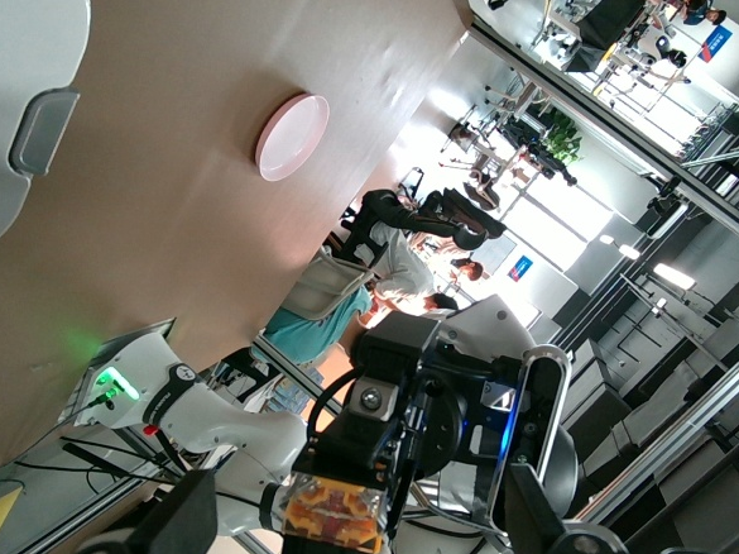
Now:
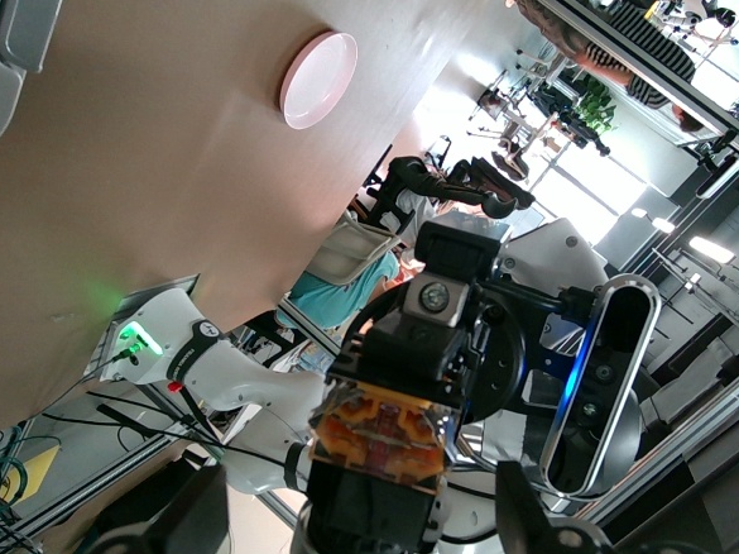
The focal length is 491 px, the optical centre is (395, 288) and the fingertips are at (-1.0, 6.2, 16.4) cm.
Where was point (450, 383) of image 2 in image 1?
[380, 469]
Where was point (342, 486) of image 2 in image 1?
[306, 551]
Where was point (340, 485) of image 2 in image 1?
[304, 550]
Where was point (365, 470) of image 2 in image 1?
[321, 538]
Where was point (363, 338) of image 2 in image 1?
[318, 436]
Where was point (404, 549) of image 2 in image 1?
out of view
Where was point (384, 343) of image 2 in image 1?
[331, 444]
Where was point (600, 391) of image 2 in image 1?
[528, 444]
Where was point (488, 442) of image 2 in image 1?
[443, 487]
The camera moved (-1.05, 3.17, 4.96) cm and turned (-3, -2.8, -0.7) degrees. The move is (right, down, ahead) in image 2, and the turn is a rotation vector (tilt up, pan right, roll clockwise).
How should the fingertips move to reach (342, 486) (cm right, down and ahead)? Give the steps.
Same point in image 1: (306, 551)
Lens distortion: small
Corrected for the turn = (306, 551) rotated by (3, 2.8, 0.7) degrees = (330, 516)
Shift in y = 516 - 486 = 30 px
Pixels from centre = 516 - 288 = 228 px
Depth = (focal length * move down - pixels from centre * move ahead) / shift = (491 * 3.17 - 228 * 4.96) / 30 = (1556.47 - 1130.88) / 30 = 425.59 / 30 = 14.2 cm
Right of the camera = (x - centre x) * depth / focal length = (342 - 395) * 14.2 / 491 = -1.5 cm
Down from the camera = (y - centre y) * depth / focal length = (486 - 288) * 14.2 / 491 = 5.7 cm
From the fingertips = (right, down, depth) - fingertips = (-1.5, 5.7, 14.2) - (-1.0, 6.2, 16.4) = (-0.5, -0.5, -2.2) cm
If I closed now, would that point be between the fingertips? yes
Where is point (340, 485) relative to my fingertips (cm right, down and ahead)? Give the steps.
Same point in image 1: (304, 550)
Lens distortion: small, but the point shifts too little to triangulate reliably
Estimated depth: about 15.2 cm
Right of the camera = (x - centre x) * depth / focal length = (340 - 395) * 15.2 / 491 = -1.7 cm
Down from the camera = (y - centre y) * depth / focal length = (485 - 288) * 15.2 / 491 = 6.1 cm
From the fingertips = (right, down, depth) - fingertips = (-1.7, 6.1, 15.2) - (-1.0, 6.2, 16.4) = (-0.7, -0.1, -1.2) cm
If I closed now, would that point be between the fingertips? yes
